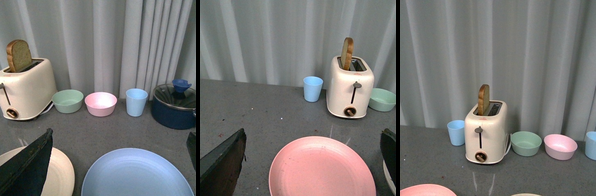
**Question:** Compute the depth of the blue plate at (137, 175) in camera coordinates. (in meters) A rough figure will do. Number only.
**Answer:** 0.37

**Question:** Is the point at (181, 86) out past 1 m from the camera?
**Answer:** Nope

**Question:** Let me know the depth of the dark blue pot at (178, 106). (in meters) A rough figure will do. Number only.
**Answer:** 0.48

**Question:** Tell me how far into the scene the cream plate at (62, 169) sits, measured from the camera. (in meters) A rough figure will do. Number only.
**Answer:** 0.37

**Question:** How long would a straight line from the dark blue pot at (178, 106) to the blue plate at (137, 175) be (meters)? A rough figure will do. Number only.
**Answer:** 0.24

